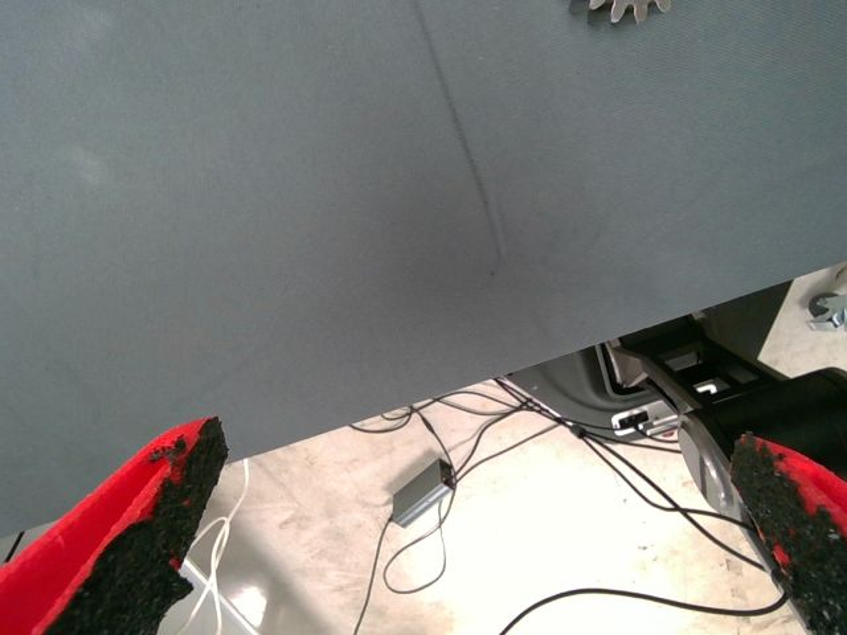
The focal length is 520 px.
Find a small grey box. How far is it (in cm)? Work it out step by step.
Pixel: (433, 483)
Endpoints: (391, 518), (450, 469)
Span in the image = sqrt((450 - 391)**2 + (518 - 469)**2) = 77 px
Actual span ~ 23.9 cm
Depth = focal length * actual span / span in the image = 520 * 23.9 / 77 = 161.4 cm
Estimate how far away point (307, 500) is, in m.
1.602
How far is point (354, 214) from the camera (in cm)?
26.1
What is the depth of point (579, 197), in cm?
26.3
